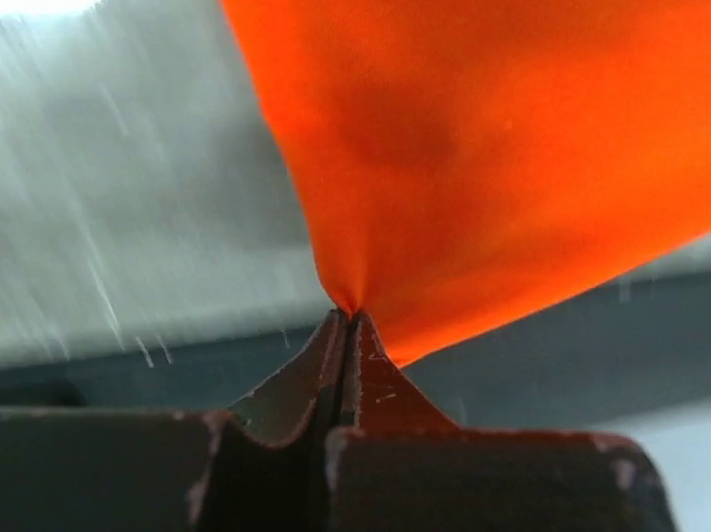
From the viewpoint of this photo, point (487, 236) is 159 millimeters away.
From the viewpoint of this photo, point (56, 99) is 126 millimeters away.
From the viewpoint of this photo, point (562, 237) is 166 millimeters away.
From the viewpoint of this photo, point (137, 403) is 201 millimeters away.
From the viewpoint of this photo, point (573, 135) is 147 millimeters away.
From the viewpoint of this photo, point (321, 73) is 129 millimeters away.
